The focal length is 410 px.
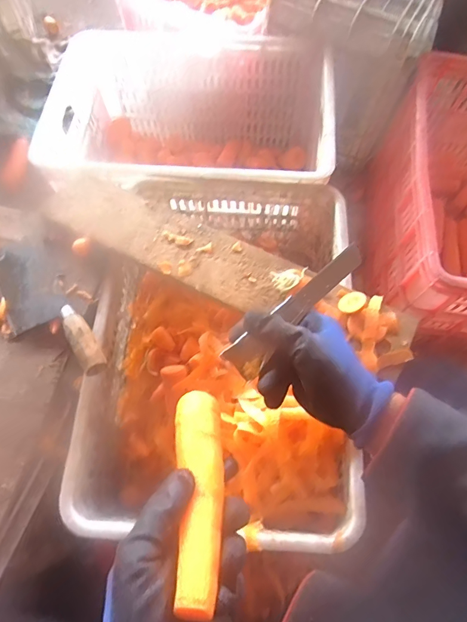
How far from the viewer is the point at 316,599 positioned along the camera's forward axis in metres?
0.399

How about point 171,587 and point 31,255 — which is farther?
point 31,255

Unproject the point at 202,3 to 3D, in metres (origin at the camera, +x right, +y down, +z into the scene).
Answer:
(-0.068, -0.686, 0.903)

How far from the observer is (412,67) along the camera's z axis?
2.385 feet

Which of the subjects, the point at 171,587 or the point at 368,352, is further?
the point at 368,352

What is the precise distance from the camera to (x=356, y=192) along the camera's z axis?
103.3 cm

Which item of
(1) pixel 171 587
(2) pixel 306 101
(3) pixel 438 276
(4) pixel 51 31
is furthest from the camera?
(4) pixel 51 31

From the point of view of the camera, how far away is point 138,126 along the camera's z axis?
0.997 metres

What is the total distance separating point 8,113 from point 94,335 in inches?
33.25

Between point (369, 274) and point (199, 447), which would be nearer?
point (199, 447)

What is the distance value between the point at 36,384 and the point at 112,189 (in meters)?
0.308

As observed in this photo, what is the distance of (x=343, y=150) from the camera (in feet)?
3.217

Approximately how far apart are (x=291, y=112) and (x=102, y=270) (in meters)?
0.594

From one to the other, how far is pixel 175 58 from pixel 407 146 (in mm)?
508

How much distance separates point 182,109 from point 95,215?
0.483m

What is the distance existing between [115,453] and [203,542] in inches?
15.42

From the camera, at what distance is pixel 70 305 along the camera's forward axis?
1.808ft

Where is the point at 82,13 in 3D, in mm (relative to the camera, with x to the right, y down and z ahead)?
(-483, -950, 1294)

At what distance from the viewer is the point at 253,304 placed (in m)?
0.554

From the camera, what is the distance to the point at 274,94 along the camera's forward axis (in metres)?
0.869

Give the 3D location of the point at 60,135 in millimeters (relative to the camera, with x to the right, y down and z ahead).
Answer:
(-324, -328, 759)

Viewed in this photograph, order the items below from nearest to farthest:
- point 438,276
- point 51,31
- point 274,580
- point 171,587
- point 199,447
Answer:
point 171,587, point 199,447, point 438,276, point 274,580, point 51,31

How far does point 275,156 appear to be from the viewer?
1003mm
